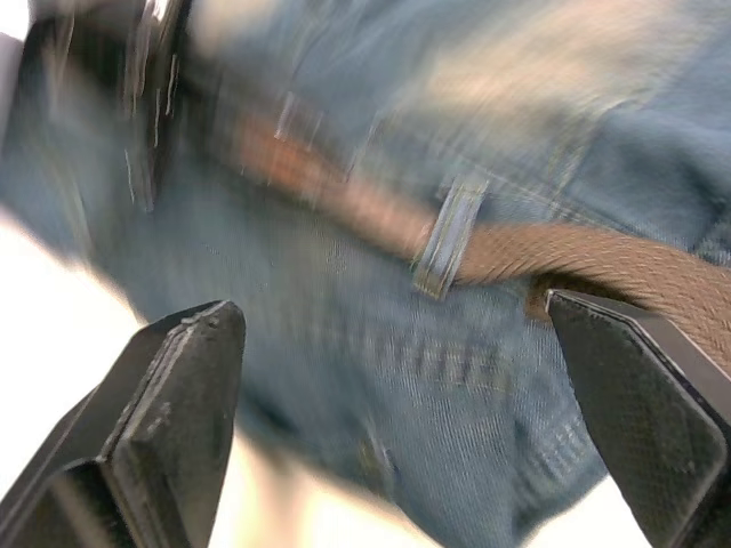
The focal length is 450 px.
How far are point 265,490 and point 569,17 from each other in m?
0.26

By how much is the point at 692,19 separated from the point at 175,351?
0.817 ft

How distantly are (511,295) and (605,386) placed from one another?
3.12 inches

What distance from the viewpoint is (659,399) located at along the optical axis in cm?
6.6

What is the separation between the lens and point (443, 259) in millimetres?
174

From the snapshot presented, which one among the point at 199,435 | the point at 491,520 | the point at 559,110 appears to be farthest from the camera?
the point at 559,110

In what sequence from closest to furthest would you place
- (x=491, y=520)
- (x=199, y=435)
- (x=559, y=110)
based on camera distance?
(x=199, y=435), (x=491, y=520), (x=559, y=110)

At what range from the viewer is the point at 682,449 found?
62 millimetres

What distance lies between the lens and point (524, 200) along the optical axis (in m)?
0.18

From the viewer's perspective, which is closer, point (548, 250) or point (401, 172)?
point (548, 250)

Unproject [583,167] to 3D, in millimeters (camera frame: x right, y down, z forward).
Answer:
(88, -43, 182)

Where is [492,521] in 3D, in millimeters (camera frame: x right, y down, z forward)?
(42, 82, 148)

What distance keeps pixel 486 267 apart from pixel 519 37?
5.58 inches

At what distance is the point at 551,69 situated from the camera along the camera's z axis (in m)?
0.21

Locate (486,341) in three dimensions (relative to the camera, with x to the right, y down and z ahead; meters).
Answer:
(0.042, 0.025, 0.159)

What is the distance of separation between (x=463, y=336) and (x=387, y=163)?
0.302 feet

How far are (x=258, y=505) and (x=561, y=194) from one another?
173mm

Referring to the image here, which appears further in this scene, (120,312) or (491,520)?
(120,312)

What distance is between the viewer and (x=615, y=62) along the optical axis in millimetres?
202

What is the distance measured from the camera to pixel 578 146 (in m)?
0.19

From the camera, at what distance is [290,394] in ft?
0.63

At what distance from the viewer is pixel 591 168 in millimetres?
181

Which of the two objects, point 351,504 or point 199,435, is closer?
point 199,435
